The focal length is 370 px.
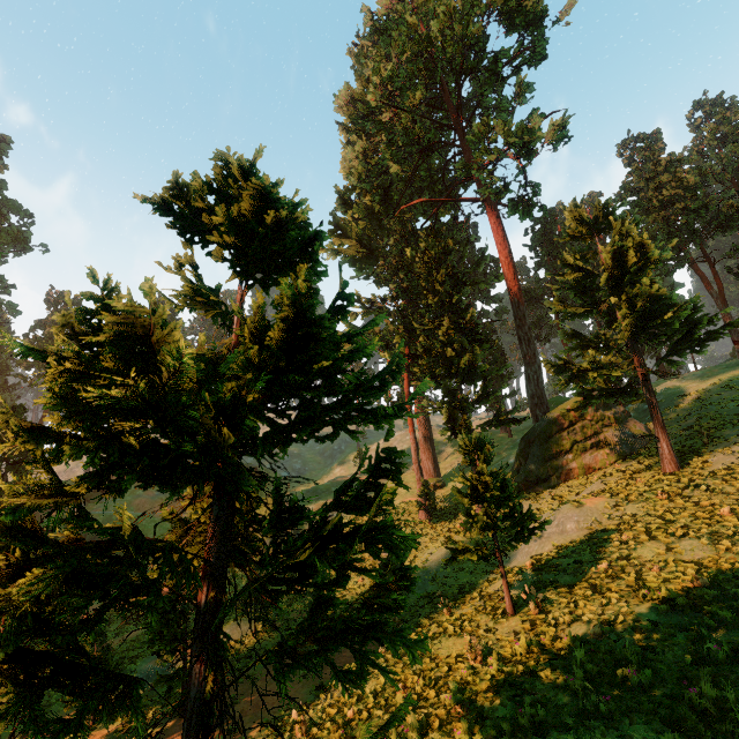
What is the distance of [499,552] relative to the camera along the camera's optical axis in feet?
42.7

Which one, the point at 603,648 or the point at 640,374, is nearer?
the point at 603,648

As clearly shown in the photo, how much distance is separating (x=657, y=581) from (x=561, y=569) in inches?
145

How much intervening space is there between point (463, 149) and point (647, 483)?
110 ft

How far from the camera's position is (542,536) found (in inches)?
714

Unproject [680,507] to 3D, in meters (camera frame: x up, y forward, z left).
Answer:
(-5.69, 15.25, -12.84)

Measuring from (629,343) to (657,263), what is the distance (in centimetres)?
438

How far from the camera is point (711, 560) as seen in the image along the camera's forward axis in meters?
11.1

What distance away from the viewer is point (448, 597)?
61.0 ft

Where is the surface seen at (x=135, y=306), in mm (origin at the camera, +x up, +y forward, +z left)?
(604, 3545, 2243)

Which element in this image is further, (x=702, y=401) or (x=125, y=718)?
(x=702, y=401)

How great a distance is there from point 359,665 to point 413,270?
33435 millimetres

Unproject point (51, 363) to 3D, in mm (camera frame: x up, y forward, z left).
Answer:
(61, 3576, 3079)

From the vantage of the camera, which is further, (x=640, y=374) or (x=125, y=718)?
(x=640, y=374)

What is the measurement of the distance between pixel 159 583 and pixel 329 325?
10.3ft

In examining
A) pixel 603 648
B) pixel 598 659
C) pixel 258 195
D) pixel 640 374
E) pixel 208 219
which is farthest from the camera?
pixel 640 374

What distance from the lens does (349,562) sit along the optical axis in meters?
4.74

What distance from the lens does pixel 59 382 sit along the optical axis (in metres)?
3.51

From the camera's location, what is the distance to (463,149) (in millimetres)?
36875

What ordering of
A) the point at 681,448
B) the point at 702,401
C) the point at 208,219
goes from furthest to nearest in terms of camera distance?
1. the point at 702,401
2. the point at 681,448
3. the point at 208,219

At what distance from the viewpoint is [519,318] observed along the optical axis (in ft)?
108

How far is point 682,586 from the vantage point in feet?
32.3

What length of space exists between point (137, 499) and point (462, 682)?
52385 millimetres
